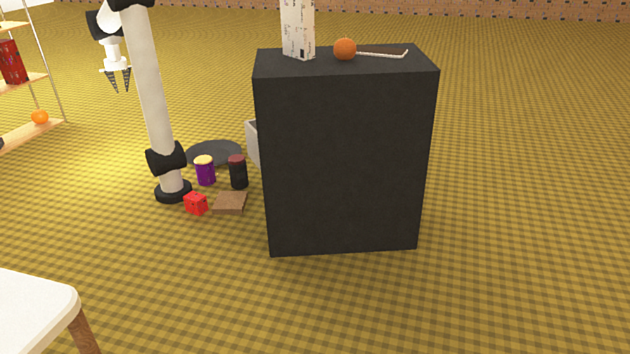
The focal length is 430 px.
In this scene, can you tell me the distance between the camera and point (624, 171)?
5.807 feet

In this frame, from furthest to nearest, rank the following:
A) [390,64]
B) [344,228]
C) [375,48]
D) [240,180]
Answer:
[240,180]
[344,228]
[375,48]
[390,64]

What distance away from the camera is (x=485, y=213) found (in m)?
1.547

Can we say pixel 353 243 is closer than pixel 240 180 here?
Yes

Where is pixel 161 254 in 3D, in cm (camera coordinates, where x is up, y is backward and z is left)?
(-25.3, -139.8, 50.0)

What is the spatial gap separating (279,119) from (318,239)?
16.71 inches

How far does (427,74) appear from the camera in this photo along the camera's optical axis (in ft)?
3.561

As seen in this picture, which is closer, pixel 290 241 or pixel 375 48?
pixel 375 48

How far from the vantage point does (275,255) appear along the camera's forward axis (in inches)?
53.91

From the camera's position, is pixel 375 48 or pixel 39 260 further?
pixel 39 260

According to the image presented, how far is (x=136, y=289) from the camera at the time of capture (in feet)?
4.171

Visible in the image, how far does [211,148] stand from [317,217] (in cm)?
90.8

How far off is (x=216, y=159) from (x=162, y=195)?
0.362 m

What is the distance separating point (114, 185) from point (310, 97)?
1.077 meters

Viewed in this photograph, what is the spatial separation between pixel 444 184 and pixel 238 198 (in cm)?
81.6

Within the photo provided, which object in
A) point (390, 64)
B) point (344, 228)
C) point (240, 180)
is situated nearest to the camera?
point (390, 64)

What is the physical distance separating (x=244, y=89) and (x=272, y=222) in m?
1.592

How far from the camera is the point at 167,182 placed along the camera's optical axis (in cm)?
162.0

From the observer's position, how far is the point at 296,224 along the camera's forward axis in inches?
51.56

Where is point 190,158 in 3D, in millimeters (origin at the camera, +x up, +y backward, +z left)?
(83, -1922, 558)

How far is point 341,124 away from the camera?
1.144 m

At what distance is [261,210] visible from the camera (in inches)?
62.80

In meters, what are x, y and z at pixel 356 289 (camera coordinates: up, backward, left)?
(-0.327, -1.252, -0.122)
